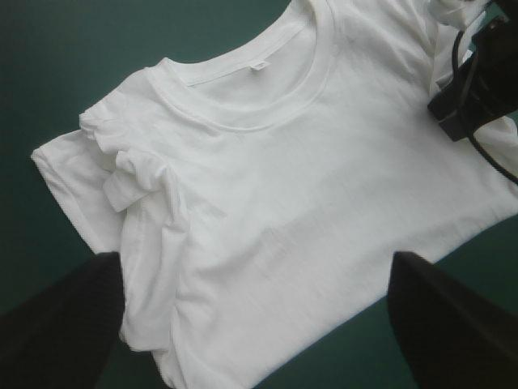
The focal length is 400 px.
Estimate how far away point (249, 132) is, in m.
0.37
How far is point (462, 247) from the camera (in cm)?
38.5
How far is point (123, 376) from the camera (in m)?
0.32
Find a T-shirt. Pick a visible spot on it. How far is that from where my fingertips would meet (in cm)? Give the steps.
Where the fingertips would meet: at (261, 279), depth ≈ 12.0 cm
T-shirt: at (256, 178), depth ≈ 36.5 cm
Forward = object depth - fingertip depth = 36.5 - 12.0 = 24.5 cm
Right of the fingertips ≈ -0.1 cm
Down from the fingertips ≈ -2.8 cm
Distance = √(forward² + right² + down²) = √(24.5² + (-0.1)² + (-2.8)²) = 24.7 cm
